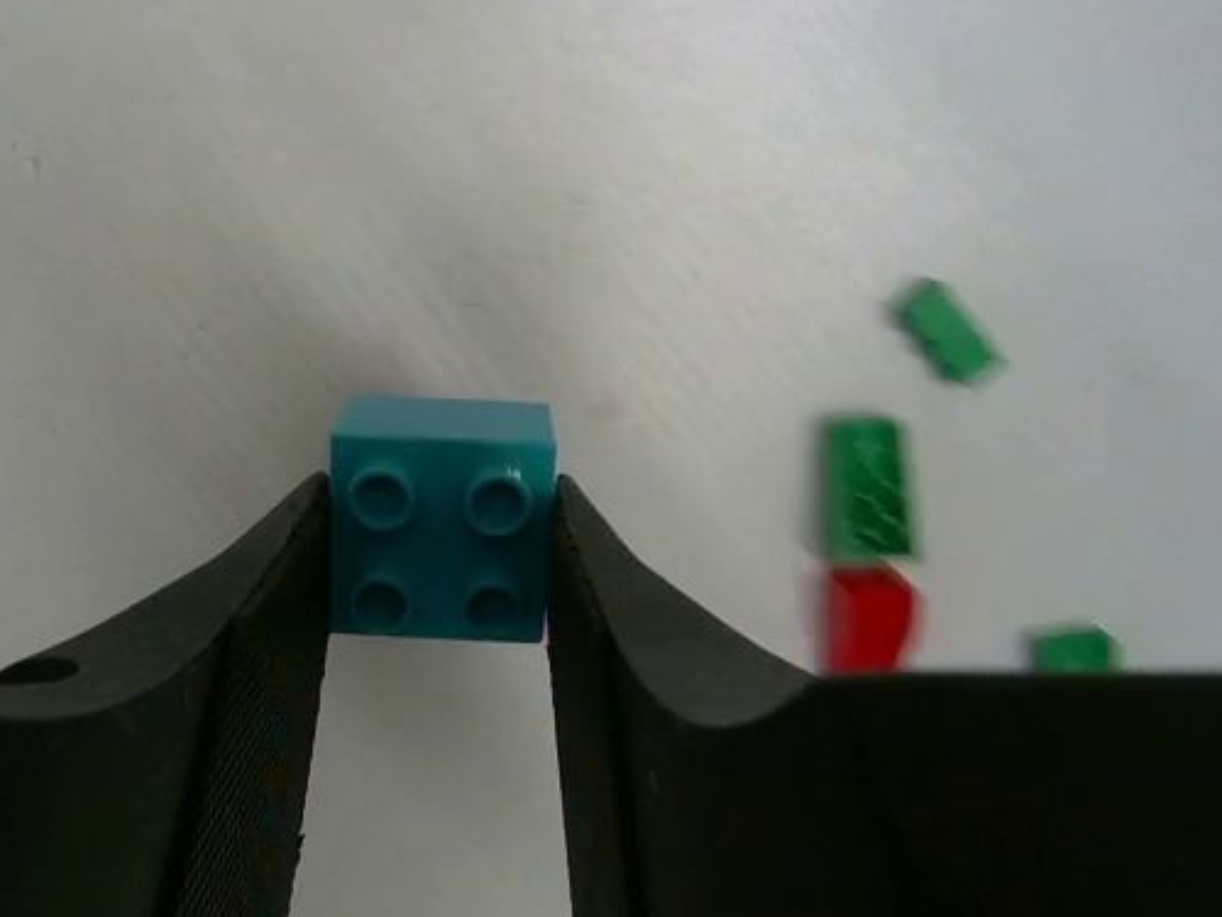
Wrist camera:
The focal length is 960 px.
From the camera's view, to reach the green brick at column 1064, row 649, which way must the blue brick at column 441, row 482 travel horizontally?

right

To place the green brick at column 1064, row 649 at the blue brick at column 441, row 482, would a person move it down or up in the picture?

up

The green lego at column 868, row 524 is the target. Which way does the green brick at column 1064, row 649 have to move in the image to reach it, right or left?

left

